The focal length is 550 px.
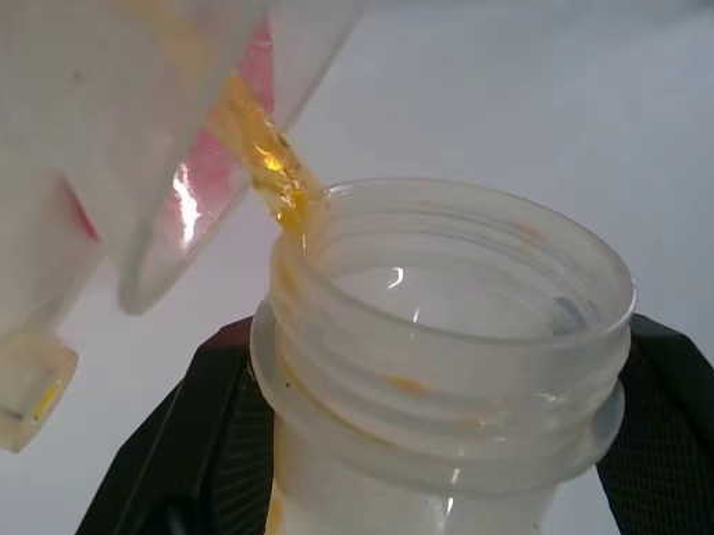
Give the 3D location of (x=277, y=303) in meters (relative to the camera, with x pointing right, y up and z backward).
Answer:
(-0.011, -0.005, -0.073)

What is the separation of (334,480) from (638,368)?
0.04m

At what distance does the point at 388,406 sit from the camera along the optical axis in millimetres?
65

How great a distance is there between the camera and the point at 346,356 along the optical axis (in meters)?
0.07

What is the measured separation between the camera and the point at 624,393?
0.07m

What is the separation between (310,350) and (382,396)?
0.01 m

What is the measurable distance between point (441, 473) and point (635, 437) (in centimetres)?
2.9

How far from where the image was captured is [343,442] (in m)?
0.07

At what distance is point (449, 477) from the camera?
6.5 cm

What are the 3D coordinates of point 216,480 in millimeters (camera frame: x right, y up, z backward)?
(-16, -23, -60)

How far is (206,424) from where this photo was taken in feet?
0.21

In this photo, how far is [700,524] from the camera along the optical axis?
62 mm

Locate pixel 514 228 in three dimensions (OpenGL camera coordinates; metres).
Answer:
(0.025, 0.006, -0.087)

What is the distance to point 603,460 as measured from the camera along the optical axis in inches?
3.08

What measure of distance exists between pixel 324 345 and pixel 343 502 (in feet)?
0.08

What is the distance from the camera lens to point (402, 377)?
0.07m
